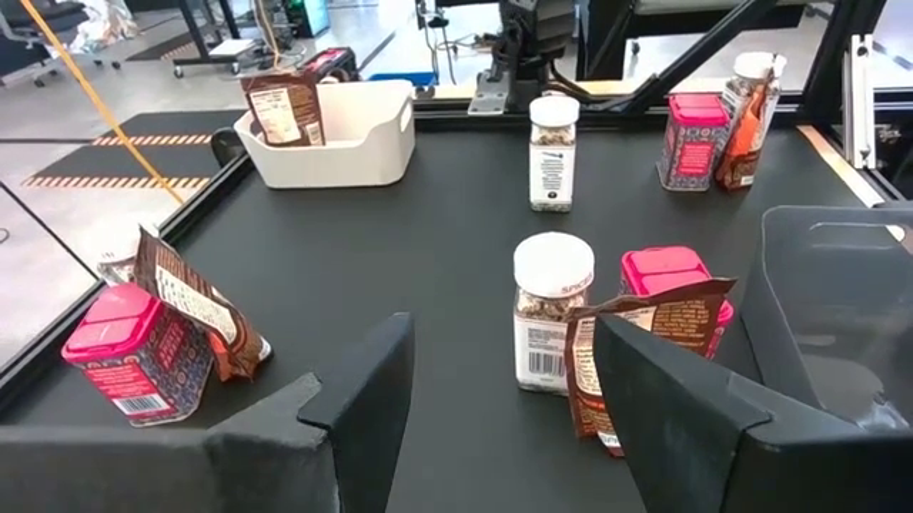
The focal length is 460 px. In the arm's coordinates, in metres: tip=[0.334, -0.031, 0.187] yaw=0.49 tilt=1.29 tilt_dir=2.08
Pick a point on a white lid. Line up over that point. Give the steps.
White lid: at (552, 257)
Spot straight below the gripper: below the picture
Offset right in the picture ≈ 0.037 m
Offset up in the picture ≈ 0.138 m
Picture right, in the arm's axes = (cos(yaw), sin(yaw)) = (cos(0.49), sin(0.49)) = (0.882, 0.471)
Picture up, in the arm's axes = (-sin(yaw), cos(yaw)) = (-0.471, 0.882)
Move = offset right × picture right + offset up × picture up = 0.037 × (0.882, 0.471) + 0.138 × (-0.471, 0.882) = (-0.032, 0.139) m
Goal = tip + move = (0.334, -0.031) + (-0.032, 0.139) = (0.302, 0.108) m
Length of the move = √((-0.032)² + 0.139²) = 0.143 m
Lined up to begin with (within 0.02 m)? 0.143 ≥ 0.02, so no
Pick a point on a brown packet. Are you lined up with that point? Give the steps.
Brown packet: at (166, 277)
Spot straight below the gripper: below the picture
Offset right in the picture ≈ -0.211 m
Offset up in the picture ≈ 0.160 m
Picture right, in the arm's axes = (cos(yaw), sin(yaw)) = (cos(0.49), sin(0.49)) = (0.882, 0.471)
Picture up, in the arm's axes = (-sin(yaw), cos(yaw)) = (-0.471, 0.882)
Move = offset right × picture right + offset up × picture up = -0.211 × (0.882, 0.471) + 0.160 × (-0.471, 0.882) = (-0.261, 0.042) m
Goal = tip + move = (0.334, -0.031) + (-0.261, 0.042) = (0.073, 0.011) m
Length of the move = √((-0.261)² + 0.042²) = 0.264 m
Lined up (within 0.02 m)? 0.264 ≥ 0.02, so no
